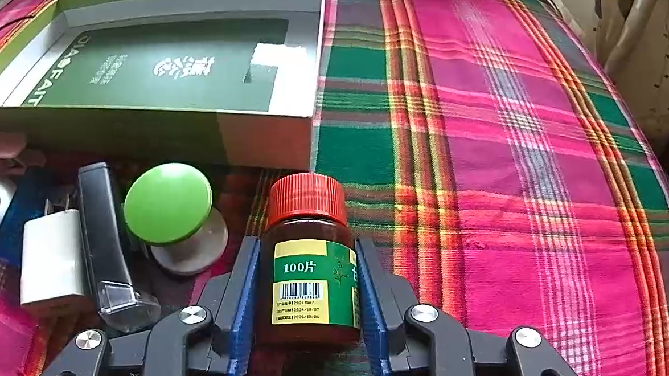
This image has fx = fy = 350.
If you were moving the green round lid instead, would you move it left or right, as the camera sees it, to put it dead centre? Right
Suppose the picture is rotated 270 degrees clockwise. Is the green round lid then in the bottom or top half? Bottom
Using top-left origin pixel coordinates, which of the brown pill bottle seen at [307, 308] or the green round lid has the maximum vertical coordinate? The brown pill bottle
